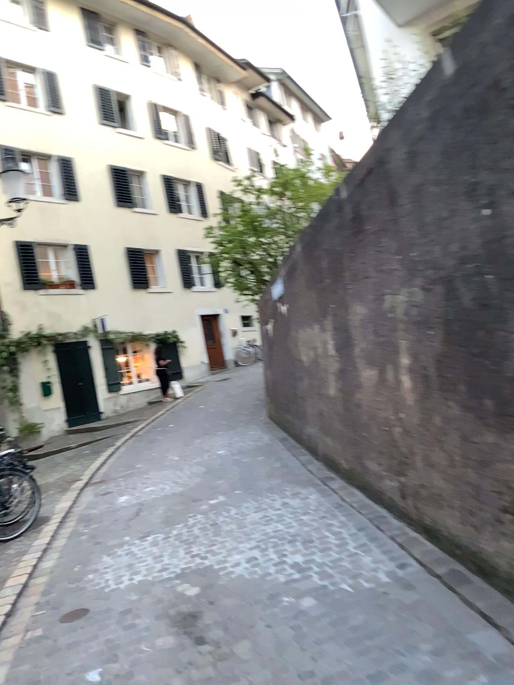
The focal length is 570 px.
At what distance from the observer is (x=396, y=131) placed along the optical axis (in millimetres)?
3621

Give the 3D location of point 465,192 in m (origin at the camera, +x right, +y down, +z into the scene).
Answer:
(1.03, -0.70, 2.80)

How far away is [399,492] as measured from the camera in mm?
3953

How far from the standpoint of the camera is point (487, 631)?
252 centimetres

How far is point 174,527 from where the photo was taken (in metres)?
4.89

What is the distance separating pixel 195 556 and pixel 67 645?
1.12 m

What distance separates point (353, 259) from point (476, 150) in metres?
1.96

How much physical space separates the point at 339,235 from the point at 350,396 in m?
1.39

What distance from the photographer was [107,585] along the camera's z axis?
3.87 metres

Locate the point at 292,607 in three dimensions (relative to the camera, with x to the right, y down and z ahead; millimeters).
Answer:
(194, 1464, 3062)

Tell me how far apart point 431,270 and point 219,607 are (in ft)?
7.42

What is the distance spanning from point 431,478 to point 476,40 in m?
2.37

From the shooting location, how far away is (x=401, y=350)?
3.76m

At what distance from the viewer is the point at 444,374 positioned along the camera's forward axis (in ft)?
10.5

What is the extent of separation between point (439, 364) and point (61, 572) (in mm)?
3209

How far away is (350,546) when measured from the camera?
376 centimetres

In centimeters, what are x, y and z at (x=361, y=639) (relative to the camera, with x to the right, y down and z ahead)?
(49, 141, 263)

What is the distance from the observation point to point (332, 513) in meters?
4.49
